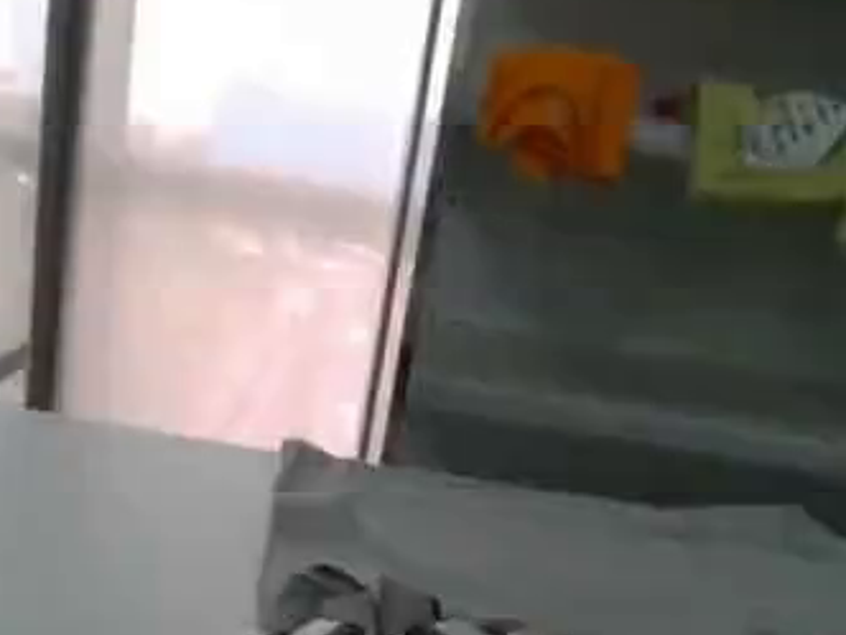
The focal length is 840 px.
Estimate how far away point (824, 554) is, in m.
0.562
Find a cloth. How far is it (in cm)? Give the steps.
Location: (564, 93)
Endpoints: (483, 112), (633, 117)
Size in the image = √((633 - 483)² + (117 - 112)²) = 150 px
Real size ≈ 18.2 cm
Distance from the camera = focal length · real size / size in the image = 840 · 18.2 / 150 = 101.9 cm
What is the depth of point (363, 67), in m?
1.578
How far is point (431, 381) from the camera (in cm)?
111.6
